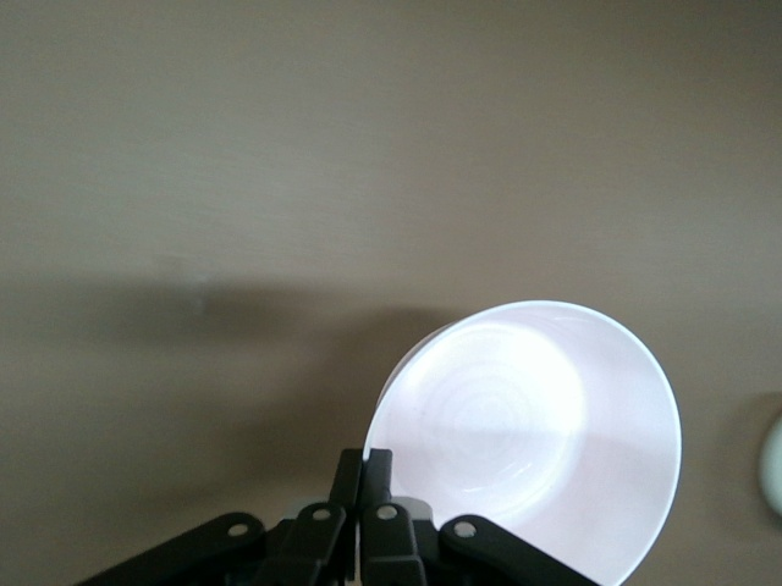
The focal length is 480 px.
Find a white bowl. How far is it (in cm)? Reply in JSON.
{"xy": [528, 418], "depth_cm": 20.8}
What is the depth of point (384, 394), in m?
0.160
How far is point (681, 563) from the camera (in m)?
0.348
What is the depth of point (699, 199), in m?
0.314
